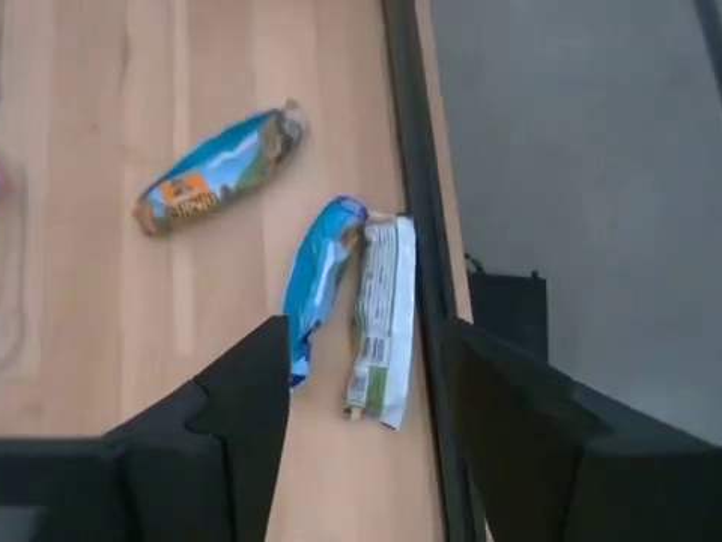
Measured point to point, the bright blue bar at 321,286 and the blue-and-orange bar at 218,166 are 10.5 centimeters apart.
The range from the camera to the blue-and-orange bar at 218,166 is 31.1 centimeters.
Measured in 3D, the distance from the white-backed bar at 381,315 to the point at 551,42 is 153.9 centimeters.
The bright blue bar at 321,286 lies at roughly 29.8 centimeters from the camera.
From the look of it, the point at 618,26 is 160.1 centimeters from the camera.
The distance from the camera to the point at 266,56 exceeds that to the white-backed bar at 381,315 by 5.0 centimeters.
Comparing how far the point at 551,42 and the point at 435,304 are from the camera, the nearer is the point at 435,304.
